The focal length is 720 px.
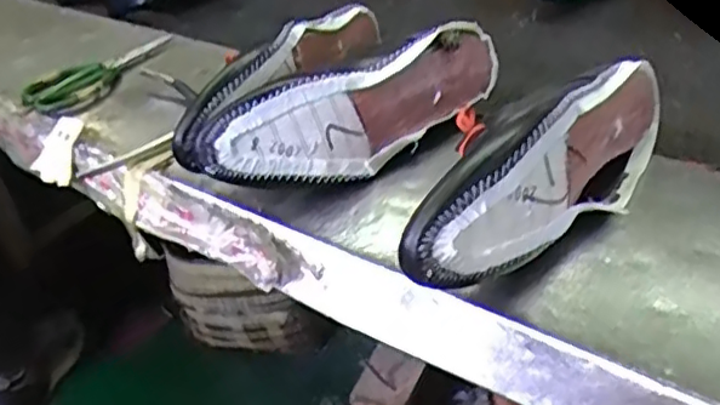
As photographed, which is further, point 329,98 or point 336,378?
point 336,378

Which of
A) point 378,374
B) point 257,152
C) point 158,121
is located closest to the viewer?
point 257,152

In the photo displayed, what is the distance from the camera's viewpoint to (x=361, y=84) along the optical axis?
22.69 inches

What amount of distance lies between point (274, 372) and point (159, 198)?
0.704 m

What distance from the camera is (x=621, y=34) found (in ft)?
2.668

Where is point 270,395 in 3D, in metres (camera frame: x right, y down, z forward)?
(-0.157, 0.340, 1.266)

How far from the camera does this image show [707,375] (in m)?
0.410

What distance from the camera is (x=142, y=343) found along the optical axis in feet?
4.696

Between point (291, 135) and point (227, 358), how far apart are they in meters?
0.900

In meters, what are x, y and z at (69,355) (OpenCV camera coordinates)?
(-0.557, 0.294, 1.380)

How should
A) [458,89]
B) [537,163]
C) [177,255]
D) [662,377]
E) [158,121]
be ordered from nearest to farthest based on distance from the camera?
[662,377] → [537,163] → [458,89] → [158,121] → [177,255]

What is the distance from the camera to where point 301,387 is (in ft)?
4.095

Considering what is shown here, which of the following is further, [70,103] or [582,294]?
[70,103]

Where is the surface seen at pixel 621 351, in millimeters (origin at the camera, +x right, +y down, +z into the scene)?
(155, 88, 426)

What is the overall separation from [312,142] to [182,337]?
0.924 metres

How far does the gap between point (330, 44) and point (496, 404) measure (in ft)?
2.406

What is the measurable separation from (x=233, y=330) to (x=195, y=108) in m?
0.786

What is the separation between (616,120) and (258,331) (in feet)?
2.930

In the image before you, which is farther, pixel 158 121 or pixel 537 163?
pixel 158 121

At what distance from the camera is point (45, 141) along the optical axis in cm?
74.5

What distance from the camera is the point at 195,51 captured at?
90.0 cm

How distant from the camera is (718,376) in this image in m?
0.410

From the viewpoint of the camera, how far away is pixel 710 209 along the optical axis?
51.0 cm
